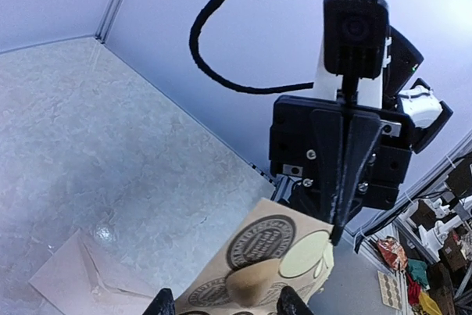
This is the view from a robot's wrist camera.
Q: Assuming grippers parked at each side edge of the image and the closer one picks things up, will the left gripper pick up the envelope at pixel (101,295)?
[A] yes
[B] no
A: A
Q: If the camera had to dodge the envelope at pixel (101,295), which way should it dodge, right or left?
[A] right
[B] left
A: A
